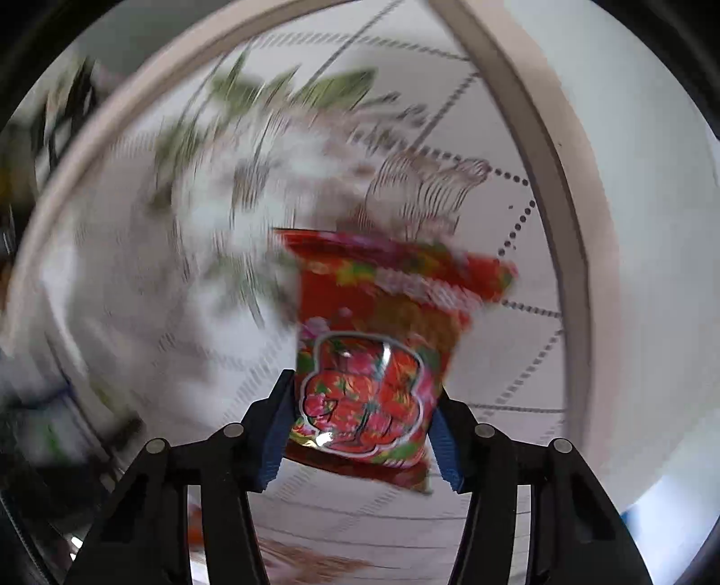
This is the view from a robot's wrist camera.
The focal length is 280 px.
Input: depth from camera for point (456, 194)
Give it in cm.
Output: The distance between the lens and point (456, 194) is 10.4 cm.
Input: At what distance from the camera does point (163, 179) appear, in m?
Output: Along the camera's viewing axis, point (163, 179) is 0.108 m out.
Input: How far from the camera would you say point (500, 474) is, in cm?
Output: Along the camera's viewing axis, point (500, 474) is 5.6 cm out.
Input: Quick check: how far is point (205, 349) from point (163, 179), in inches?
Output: The segment joining point (205, 349) and point (163, 179) has a length of 3.7 in.
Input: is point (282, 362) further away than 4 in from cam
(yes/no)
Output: yes
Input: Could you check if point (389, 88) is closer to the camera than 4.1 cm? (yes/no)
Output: no
